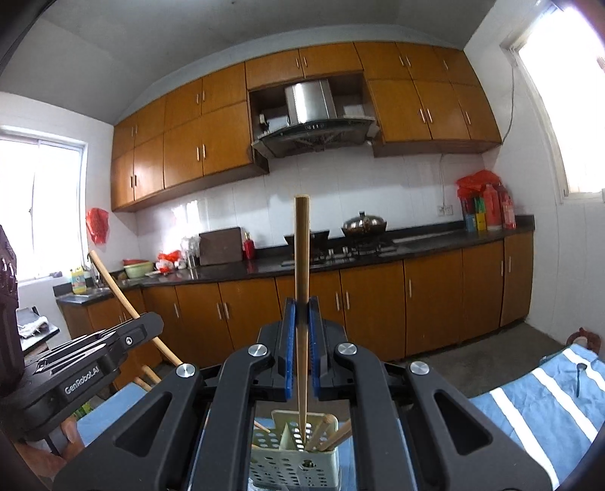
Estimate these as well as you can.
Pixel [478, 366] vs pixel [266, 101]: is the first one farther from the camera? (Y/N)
N
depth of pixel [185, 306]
around 1.49 m
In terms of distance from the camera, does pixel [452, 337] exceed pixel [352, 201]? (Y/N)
N
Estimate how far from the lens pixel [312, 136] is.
around 1.50 m
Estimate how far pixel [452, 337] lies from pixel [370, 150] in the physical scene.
around 1.60 m
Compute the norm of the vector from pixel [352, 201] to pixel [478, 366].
around 1.57 m
